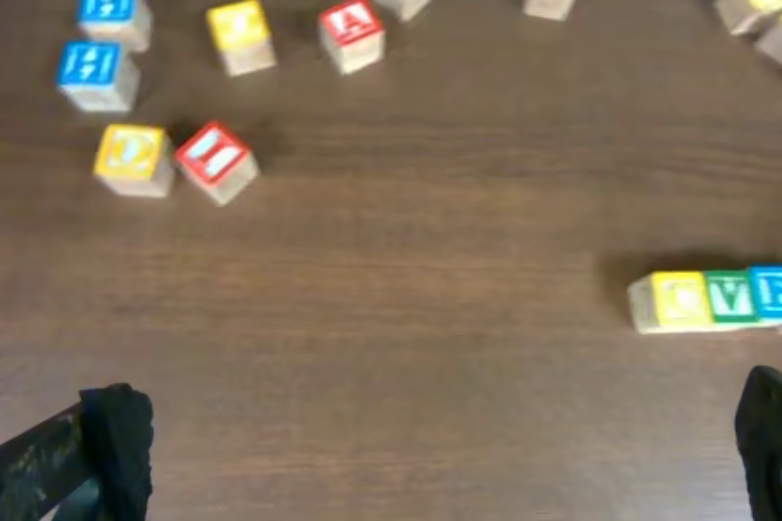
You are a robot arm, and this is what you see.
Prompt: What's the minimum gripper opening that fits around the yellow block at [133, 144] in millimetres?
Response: 34

